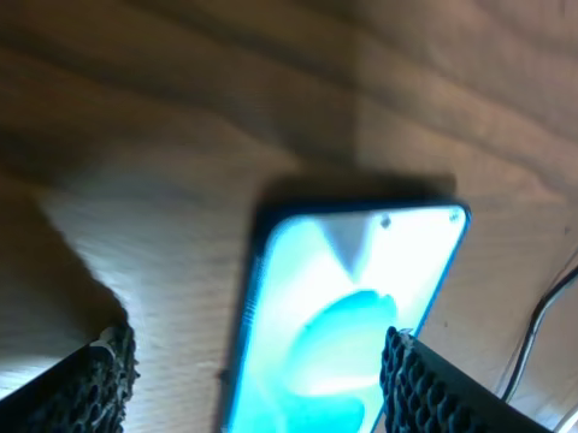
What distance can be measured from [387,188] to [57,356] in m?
0.096

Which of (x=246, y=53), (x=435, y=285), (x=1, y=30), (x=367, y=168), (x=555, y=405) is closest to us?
(x=1, y=30)

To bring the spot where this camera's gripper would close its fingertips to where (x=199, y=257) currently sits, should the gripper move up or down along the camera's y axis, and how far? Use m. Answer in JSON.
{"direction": "up", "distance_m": 0.024}

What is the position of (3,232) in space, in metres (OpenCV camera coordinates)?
(-0.052, 0.003, 0.067)

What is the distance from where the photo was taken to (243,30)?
0.074 metres

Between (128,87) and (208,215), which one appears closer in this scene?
(128,87)

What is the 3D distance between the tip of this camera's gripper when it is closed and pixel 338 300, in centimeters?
3.2

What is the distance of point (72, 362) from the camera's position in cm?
7.3

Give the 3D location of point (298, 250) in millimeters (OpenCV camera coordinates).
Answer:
(2, 9, 99)

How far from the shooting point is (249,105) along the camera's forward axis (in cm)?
8.1

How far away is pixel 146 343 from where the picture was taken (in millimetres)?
96

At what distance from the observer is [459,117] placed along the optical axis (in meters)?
0.118

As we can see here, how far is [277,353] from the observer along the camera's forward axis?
114 mm

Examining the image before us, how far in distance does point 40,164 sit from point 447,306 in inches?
6.31

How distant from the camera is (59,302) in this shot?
79 millimetres

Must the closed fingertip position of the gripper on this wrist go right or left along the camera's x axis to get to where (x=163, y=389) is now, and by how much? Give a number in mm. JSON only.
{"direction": "left", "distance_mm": 27}

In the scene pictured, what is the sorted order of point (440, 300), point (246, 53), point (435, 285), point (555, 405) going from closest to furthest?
point (246, 53) < point (435, 285) < point (440, 300) < point (555, 405)

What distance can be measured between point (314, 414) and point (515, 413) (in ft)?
0.288

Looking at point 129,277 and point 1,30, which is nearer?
point 1,30

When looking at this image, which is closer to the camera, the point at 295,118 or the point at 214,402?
the point at 295,118

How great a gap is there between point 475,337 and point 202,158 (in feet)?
0.593

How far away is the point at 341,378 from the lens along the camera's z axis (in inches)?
5.34

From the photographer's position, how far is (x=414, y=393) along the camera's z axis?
0.085m

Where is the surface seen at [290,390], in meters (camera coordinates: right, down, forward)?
(0.000, 0.056, 0.125)

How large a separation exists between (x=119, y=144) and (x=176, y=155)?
0.011 m

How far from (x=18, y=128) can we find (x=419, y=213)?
0.099 m

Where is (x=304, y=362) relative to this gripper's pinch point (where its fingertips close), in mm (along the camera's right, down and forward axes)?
(13, 11, 27)
